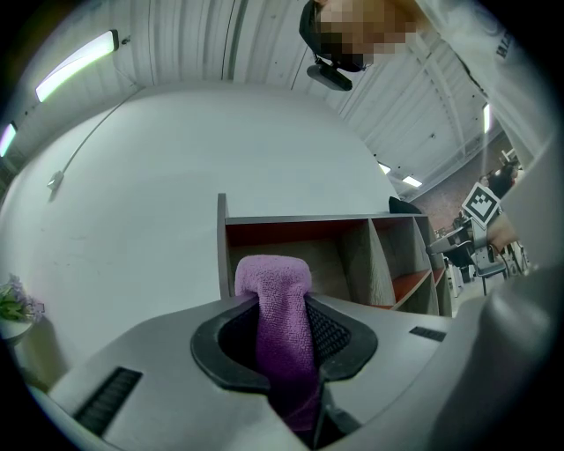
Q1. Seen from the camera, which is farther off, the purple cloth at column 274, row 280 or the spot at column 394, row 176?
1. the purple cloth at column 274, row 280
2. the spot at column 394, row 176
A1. 2. the spot at column 394, row 176

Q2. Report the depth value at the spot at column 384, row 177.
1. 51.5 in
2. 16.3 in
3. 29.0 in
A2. 3. 29.0 in

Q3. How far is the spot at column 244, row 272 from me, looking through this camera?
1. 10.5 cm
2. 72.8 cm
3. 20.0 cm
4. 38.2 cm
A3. 1. 10.5 cm

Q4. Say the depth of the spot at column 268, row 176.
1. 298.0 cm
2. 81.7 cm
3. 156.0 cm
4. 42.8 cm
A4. 4. 42.8 cm

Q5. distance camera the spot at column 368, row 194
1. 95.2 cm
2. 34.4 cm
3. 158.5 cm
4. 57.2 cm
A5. 4. 57.2 cm

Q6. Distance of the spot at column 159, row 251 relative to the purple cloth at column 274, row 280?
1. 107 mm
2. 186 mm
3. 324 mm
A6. 3. 324 mm

